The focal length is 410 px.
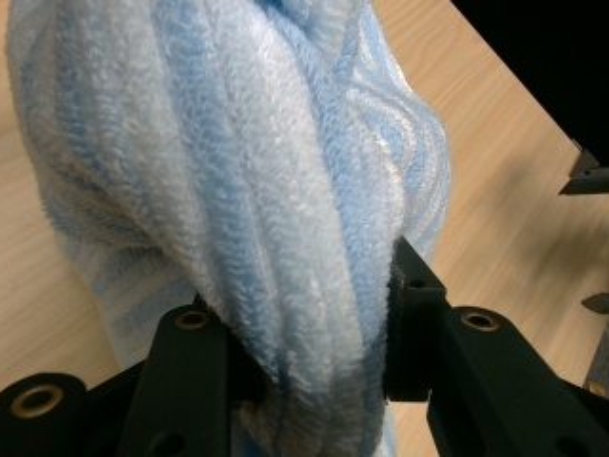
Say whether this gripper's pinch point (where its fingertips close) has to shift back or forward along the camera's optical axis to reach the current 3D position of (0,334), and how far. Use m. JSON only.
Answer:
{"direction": "forward", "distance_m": 0.063}

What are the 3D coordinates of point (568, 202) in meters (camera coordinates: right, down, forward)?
(0.233, -0.023, 0.383)

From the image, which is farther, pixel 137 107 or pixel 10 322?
pixel 10 322

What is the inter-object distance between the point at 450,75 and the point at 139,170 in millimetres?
366

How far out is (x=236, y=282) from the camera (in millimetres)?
68

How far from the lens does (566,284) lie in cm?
34.8

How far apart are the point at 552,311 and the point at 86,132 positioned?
1.177 feet

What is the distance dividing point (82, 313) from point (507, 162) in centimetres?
34.3

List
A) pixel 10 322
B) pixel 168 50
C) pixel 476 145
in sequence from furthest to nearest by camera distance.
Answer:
1. pixel 476 145
2. pixel 10 322
3. pixel 168 50

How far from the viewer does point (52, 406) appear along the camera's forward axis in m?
0.05

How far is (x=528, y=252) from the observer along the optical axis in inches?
13.43

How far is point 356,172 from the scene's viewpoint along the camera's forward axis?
0.238 ft

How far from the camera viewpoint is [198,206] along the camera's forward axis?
0.07 m

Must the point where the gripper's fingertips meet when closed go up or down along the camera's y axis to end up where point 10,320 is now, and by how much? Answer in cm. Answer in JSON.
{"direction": "down", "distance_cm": 3.5}

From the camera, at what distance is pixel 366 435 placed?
0.252ft

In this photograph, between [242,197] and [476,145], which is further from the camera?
[476,145]

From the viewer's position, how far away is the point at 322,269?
0.227ft

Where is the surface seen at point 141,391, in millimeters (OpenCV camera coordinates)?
(-22, 22, 55)

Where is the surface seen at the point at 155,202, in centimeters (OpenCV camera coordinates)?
(-2.5, -0.4, 6.7)

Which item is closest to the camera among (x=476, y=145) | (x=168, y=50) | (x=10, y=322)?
(x=168, y=50)

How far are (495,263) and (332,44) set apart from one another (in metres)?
0.29

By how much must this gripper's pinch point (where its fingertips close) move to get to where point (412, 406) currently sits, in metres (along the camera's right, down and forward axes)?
(0.063, 0.100, 0.140)

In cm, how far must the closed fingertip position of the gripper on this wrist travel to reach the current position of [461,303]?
21.5

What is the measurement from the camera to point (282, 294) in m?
0.07

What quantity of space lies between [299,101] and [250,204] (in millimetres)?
18

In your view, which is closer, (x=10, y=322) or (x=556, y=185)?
(x=10, y=322)

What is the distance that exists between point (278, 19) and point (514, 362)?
0.214 feet
